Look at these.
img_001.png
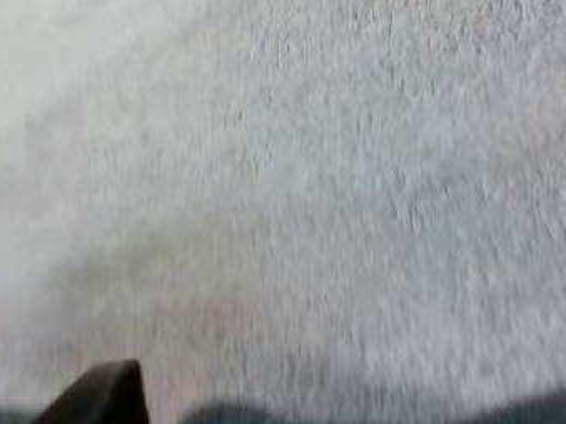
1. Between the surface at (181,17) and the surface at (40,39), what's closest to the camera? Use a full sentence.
Between the surface at (40,39) and the surface at (181,17), the nearer to the camera turns out to be the surface at (181,17).
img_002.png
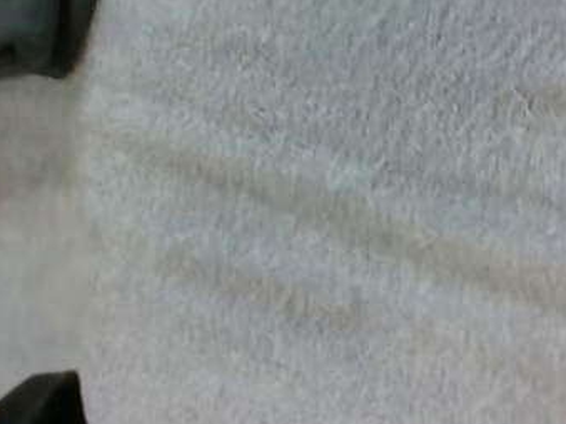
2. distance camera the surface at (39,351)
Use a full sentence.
Judging by eye, the surface at (39,351) is 53.6 cm from the camera.
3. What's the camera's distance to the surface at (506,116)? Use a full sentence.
Seen from the camera, the surface at (506,116) lies at a depth of 39.7 cm.
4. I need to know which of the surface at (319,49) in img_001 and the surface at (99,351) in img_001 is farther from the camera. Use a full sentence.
From the camera's viewpoint, the farther of the surface at (319,49) in img_001 and the surface at (99,351) in img_001 is the surface at (99,351) in img_001.
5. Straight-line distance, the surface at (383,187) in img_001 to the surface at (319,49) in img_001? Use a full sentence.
The direct distance between the surface at (383,187) in img_001 and the surface at (319,49) in img_001 works out to 6.7 cm.
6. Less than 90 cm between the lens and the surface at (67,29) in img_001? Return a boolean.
true
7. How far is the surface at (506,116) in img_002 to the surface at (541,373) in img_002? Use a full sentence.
Measured point to point, the surface at (506,116) in img_002 and the surface at (541,373) in img_002 are 10.0 cm apart.
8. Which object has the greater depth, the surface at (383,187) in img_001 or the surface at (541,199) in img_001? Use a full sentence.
Of the surface at (383,187) in img_001 and the surface at (541,199) in img_001, the camera is farther from the surface at (383,187) in img_001.
